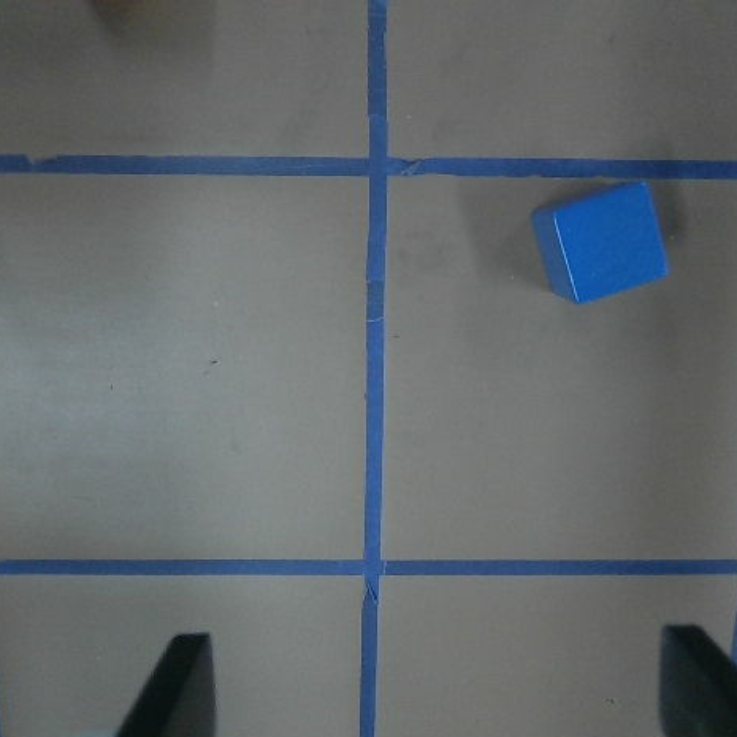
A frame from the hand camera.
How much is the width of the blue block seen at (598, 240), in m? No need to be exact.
Maybe 0.06 m.
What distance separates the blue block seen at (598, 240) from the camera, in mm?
Around 366 mm.
